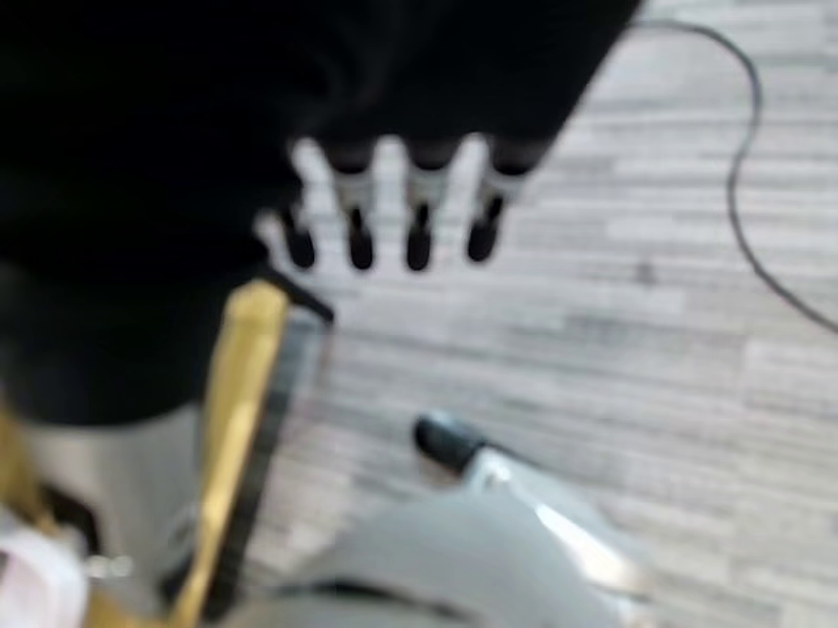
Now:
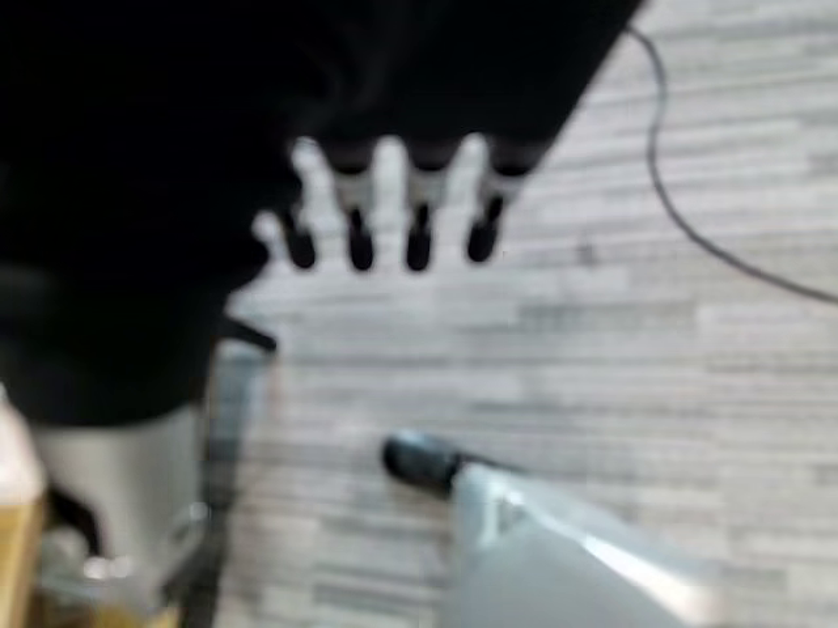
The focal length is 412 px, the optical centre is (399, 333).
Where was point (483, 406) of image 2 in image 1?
[516, 402]
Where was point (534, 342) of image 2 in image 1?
[576, 350]
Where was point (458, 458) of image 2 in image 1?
[482, 444]
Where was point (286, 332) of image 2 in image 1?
[343, 307]
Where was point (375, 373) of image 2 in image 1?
[419, 355]
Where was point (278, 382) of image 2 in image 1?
[331, 350]
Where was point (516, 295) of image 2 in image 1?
[566, 302]
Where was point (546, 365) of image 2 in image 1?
[584, 374]
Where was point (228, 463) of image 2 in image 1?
[278, 414]
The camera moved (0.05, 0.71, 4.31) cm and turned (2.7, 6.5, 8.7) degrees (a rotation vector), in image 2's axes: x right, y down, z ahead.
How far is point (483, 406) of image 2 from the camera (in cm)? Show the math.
Same point in image 1: (516, 402)
Lens distortion: small
Without the rotation = (516, 402) rotated by (-2.7, -6.5, -8.7) degrees = (478, 405)
Shift in x = 478 - 483 = -5 px, too small to triangulate
Depth ≈ 54.9 cm
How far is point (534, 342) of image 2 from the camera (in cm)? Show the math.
Same point in image 1: (576, 350)
Lens distortion: small
Without the rotation = (576, 350) rotated by (-2.7, -6.5, -8.7) degrees = (525, 346)
Shift in x = 525 - 534 = -9 px, too small to triangulate
Depth ≈ 55.3 cm
